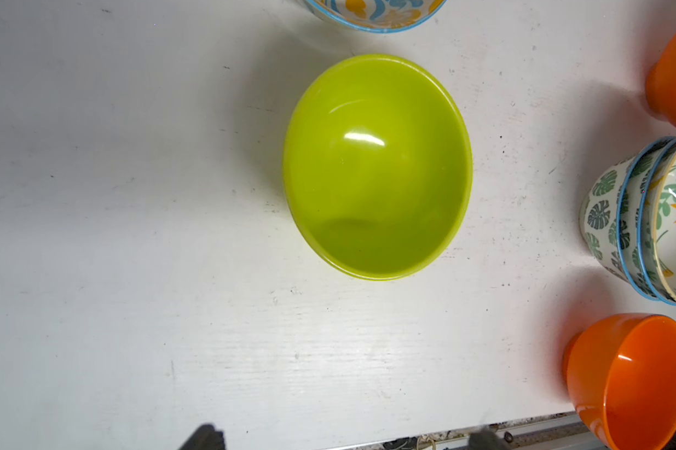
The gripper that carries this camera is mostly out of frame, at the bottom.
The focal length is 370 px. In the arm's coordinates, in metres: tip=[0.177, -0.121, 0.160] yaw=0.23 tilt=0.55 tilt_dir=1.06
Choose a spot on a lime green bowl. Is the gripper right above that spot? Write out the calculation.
Lime green bowl: pixel (375, 164)
Spot straight below the gripper: (259, 305)
Gap right in the picture ≈ 0.074 m
Gap up in the picture ≈ 0.083 m
Picture right, in the arm's axes = (cos(yaw), sin(yaw)) = (cos(0.23), sin(0.23)) = (0.974, 0.228)
Picture up, in the arm's axes = (-sin(yaw), cos(yaw)) = (-0.228, 0.974)
Move = gap right × picture right + gap up × picture up = 0.074 × (0.974, 0.228) + 0.083 × (-0.228, 0.974) = (0.053, 0.098) m
New position = tip + move = (0.177, -0.121) + (0.053, 0.098) = (0.230, -0.023) m
Length of the move = √(0.053² + 0.098²) = 0.111 m
Lined up (within 0.02 m)? 0.111 ≥ 0.02, so no
